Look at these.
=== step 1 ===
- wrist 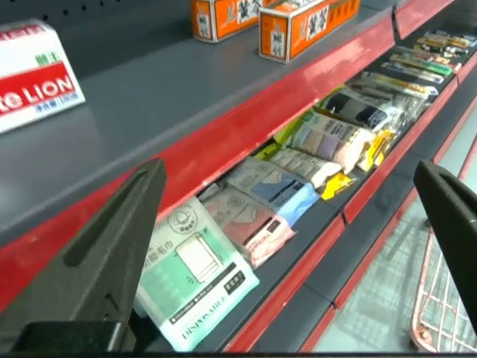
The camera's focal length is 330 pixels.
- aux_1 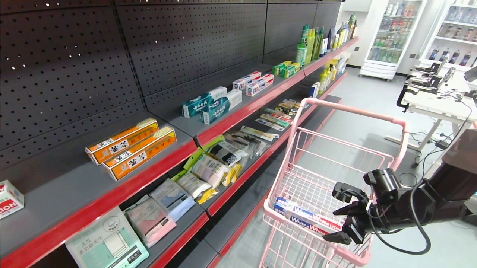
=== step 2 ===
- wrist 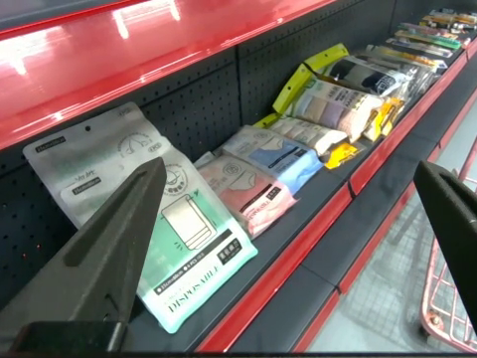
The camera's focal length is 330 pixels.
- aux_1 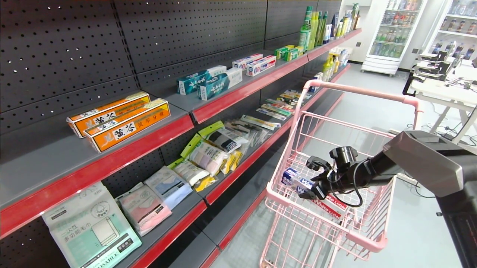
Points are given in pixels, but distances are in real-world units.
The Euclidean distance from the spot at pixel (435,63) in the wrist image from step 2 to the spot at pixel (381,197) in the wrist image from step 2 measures 46.8 cm.
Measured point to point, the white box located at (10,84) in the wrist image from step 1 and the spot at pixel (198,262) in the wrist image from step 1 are 38.6 cm apart.
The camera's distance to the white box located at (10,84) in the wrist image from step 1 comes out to 24.1 cm.
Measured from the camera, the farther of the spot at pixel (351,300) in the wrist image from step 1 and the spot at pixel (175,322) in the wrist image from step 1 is the spot at pixel (351,300) in the wrist image from step 1.
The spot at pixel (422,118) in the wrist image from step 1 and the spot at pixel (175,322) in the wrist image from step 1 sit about 90.0 cm from each other.
